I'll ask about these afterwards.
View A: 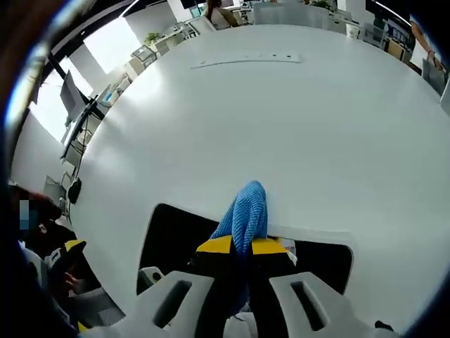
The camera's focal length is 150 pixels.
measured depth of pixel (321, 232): 11.2 centimeters
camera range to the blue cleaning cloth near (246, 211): 9.9 centimeters
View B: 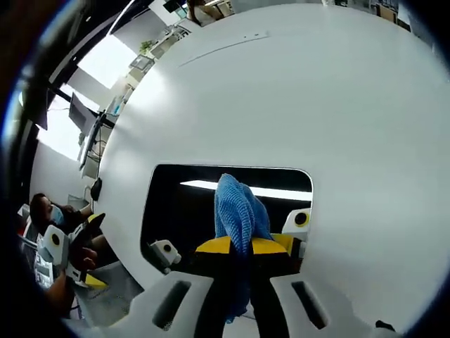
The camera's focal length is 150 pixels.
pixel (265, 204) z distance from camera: 12.9 centimeters
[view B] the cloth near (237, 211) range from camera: 9.9 centimeters
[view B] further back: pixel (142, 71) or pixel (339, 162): pixel (142, 71)
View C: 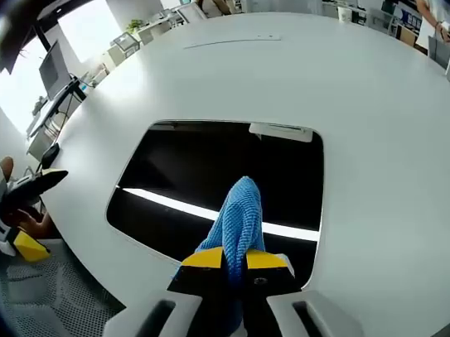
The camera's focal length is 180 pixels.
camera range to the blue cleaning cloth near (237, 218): 9.9 centimeters
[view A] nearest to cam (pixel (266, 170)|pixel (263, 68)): pixel (266, 170)
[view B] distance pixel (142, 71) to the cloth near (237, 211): 356.3 centimeters
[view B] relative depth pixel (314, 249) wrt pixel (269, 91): -7.5 centimeters
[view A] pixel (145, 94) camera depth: 35.1 centimeters
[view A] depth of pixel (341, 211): 11.4 centimeters
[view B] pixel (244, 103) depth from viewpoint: 18.5 centimeters
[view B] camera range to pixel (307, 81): 15.3 centimeters
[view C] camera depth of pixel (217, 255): 8.7 centimeters
